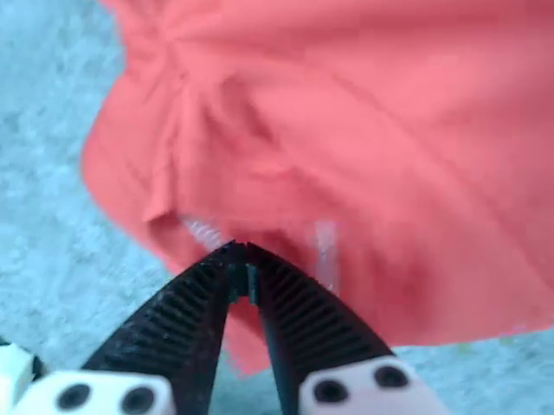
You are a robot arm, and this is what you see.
### Depth reading at pixel (288, 233)?
~13.4cm

### Please identify which of pixel (293, 343) and pixel (532, 313) is nearest the camera.
pixel (293, 343)

### Depth of pixel (523, 62) from the viewer?
~10.7cm

